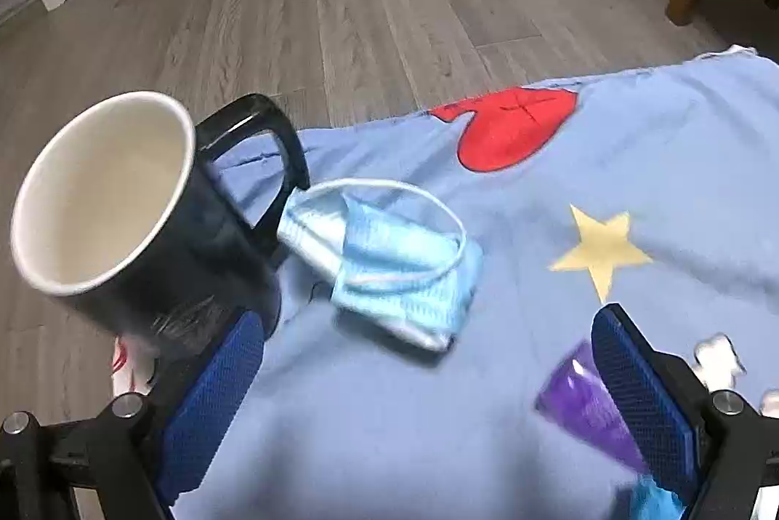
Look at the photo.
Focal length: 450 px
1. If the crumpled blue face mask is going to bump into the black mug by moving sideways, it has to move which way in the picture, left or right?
left
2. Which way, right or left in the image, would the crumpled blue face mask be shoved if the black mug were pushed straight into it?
right
